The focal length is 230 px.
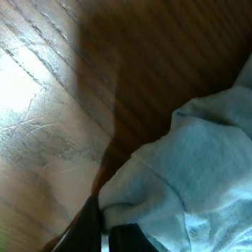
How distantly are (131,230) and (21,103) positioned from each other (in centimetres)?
7.7

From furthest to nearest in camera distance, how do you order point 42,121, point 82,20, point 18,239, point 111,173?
point 18,239 > point 111,173 > point 42,121 > point 82,20

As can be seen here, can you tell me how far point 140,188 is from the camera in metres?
0.095

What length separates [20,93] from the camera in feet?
0.336

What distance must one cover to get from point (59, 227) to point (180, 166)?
0.105 m

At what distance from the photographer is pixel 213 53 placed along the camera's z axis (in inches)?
4.16

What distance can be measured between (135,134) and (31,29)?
7.0cm

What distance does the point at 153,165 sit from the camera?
0.096m

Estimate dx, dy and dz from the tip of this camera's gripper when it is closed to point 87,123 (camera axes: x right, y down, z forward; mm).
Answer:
(-10, -36, 20)

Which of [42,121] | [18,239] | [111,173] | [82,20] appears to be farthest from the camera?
[18,239]

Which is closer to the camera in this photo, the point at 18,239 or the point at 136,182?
the point at 136,182

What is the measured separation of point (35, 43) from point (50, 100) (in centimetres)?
2.6

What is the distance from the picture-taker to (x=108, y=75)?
0.340 feet

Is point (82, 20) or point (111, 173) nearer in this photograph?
point (82, 20)

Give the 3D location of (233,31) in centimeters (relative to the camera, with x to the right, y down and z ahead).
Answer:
(4.6, -4.1, 10.2)

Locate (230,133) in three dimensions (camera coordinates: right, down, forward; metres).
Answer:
(0.044, 0.003, 0.099)

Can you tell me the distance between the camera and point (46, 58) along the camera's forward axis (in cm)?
9.6

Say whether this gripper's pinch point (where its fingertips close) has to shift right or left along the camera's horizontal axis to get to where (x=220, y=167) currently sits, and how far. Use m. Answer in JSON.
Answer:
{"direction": "right", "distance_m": 0.049}

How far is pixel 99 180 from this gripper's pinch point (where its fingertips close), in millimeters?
42

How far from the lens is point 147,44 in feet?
0.326

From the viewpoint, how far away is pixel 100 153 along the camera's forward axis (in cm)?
12.6

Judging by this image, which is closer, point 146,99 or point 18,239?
point 146,99

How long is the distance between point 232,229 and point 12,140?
0.130 m

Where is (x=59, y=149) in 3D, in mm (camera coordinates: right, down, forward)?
(-36, 13, 121)

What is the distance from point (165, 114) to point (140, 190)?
0.042m

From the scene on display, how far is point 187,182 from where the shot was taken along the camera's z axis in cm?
9.6

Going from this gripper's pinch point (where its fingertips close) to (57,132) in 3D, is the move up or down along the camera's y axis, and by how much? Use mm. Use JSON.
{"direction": "up", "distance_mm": 30}
